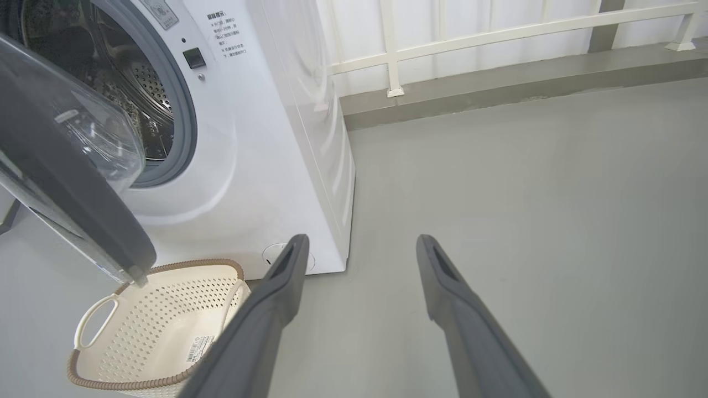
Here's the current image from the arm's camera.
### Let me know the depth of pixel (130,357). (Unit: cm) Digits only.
47.3

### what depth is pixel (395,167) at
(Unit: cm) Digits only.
81.0

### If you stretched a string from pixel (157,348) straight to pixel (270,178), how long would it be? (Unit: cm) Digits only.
43.2

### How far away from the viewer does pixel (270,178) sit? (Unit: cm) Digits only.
40.1

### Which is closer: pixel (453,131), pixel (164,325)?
pixel (164,325)

